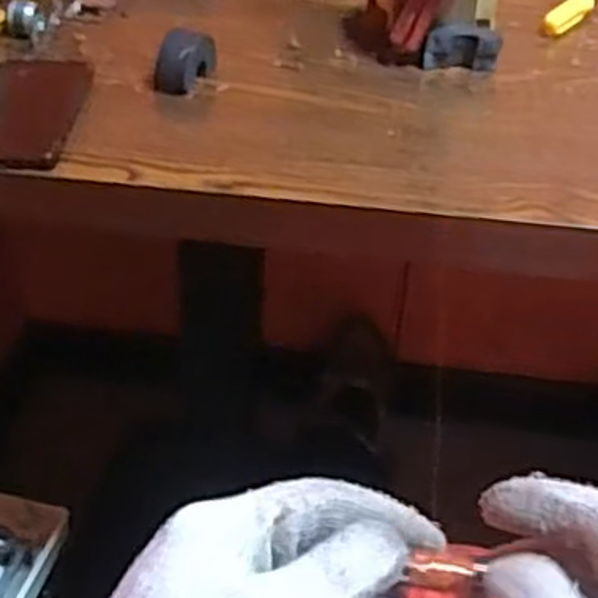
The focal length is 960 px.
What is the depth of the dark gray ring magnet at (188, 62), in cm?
74.2
